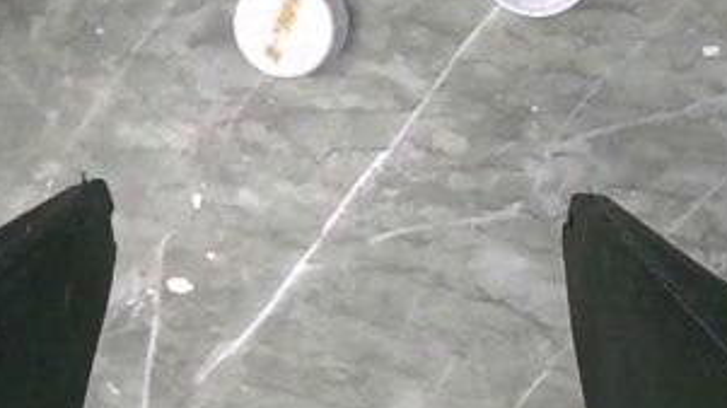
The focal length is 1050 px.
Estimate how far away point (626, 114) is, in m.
0.281
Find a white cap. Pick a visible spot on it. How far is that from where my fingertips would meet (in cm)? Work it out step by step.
Where the fingertips would meet: at (333, 214), depth ≈ 14.9 cm
White cap: at (288, 13), depth ≈ 28.5 cm
Forward = object depth − fingertip depth = 28.5 − 14.9 = 13.6 cm
Right of the fingertips ≈ -1.7 cm
Down from the fingertips ≈ -3.7 cm
Straight-line distance = √(forward² + right² + down²) = √(13.6² + (-1.7)² + (-3.7)²) = 14.2 cm
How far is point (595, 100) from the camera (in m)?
0.282
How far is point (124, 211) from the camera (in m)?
0.325
